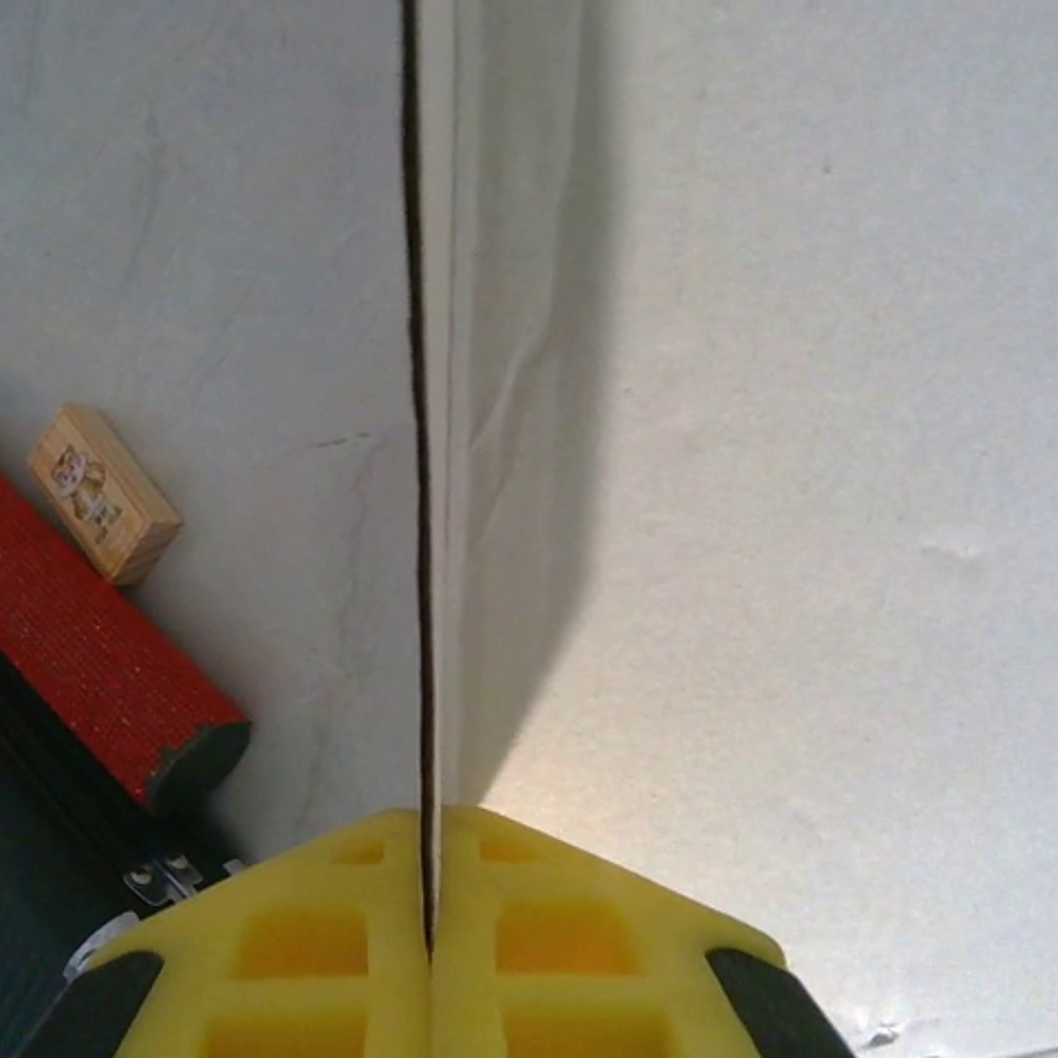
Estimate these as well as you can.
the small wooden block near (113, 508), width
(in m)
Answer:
0.031 meters.
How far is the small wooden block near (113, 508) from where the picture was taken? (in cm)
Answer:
28.1 centimeters.
